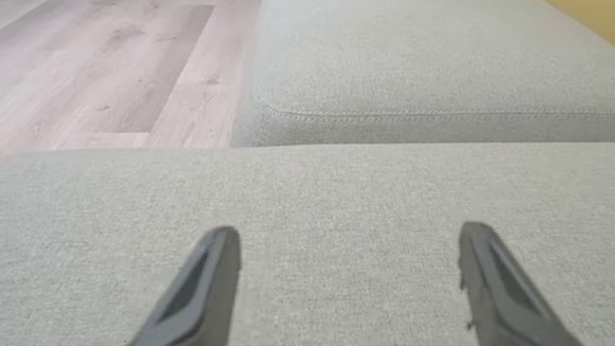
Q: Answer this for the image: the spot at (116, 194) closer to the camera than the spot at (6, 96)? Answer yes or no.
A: Yes
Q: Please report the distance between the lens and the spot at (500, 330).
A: 0.078 m
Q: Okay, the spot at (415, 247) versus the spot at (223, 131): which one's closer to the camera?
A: The spot at (415, 247)
